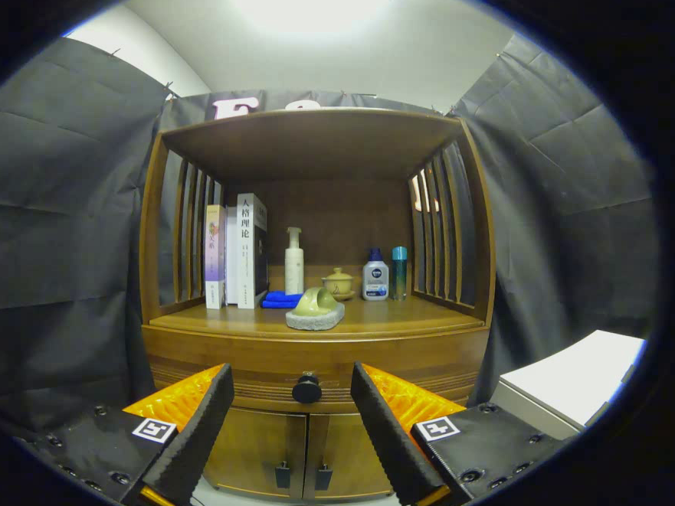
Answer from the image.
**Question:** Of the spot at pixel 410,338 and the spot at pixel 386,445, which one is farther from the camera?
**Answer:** the spot at pixel 410,338

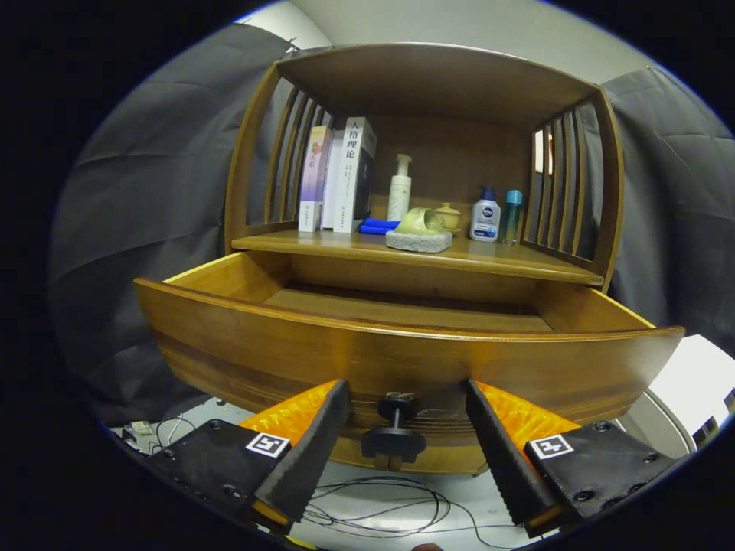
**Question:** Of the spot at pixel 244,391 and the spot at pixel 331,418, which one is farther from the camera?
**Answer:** the spot at pixel 244,391

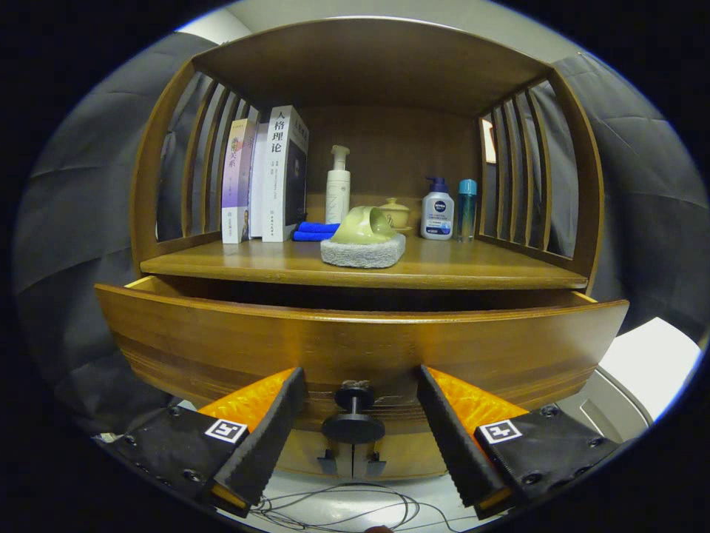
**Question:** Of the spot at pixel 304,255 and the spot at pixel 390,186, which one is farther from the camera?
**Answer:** the spot at pixel 390,186

